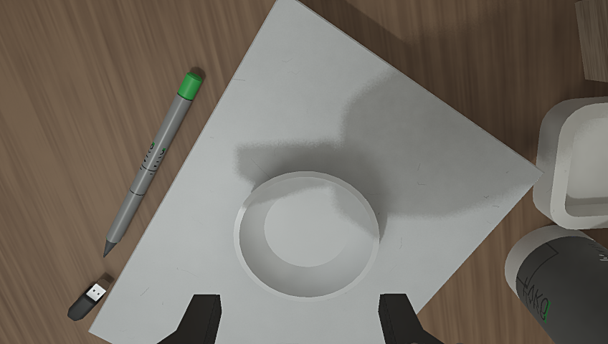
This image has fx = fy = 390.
<question>How far apart, point to point, are the plug at (87,300) and the bowl at (306,236), in cm? Leave out the unit.</question>
<answer>15.6</answer>
<question>Range to the plug at (87,300), in cm? Leave out the unit.</question>
<answer>25.5</answer>
<question>camera to point (462,172) distance pls
(Unit: cm) Leave out the unit.</question>
<answer>20.6</answer>
<question>Of the two, the pen at (153,159) and point (444,318), which one is farther back?</question>
<answer>point (444,318)</answer>
<question>Based on this photo, what's the distance between the box at (340,132) and the pen at (153,159), in cm? Leave out the unit.</question>
<answer>11.1</answer>
<question>how far apart point (502,52) and point (141,273)
(Unit: cm) Leave out the unit.</question>
<answer>24.2</answer>
